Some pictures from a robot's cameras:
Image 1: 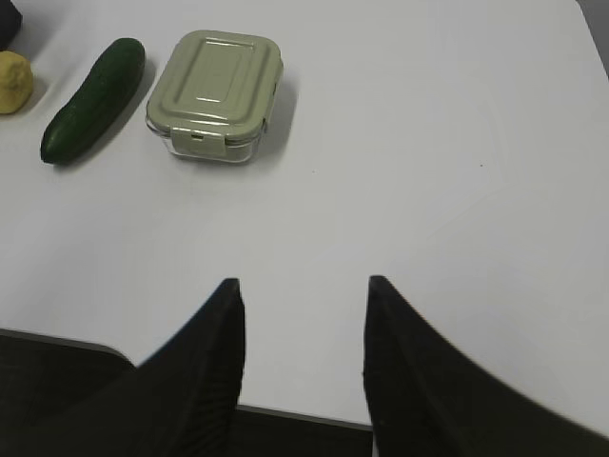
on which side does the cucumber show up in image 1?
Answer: Left
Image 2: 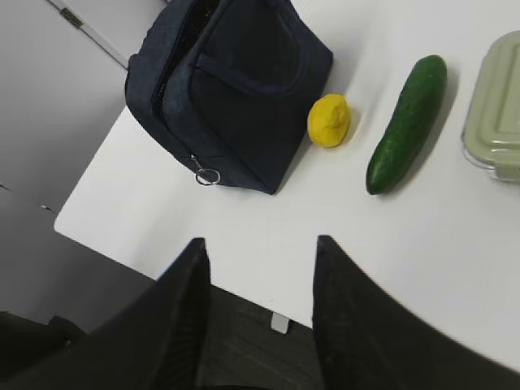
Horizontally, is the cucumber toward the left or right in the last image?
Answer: Right
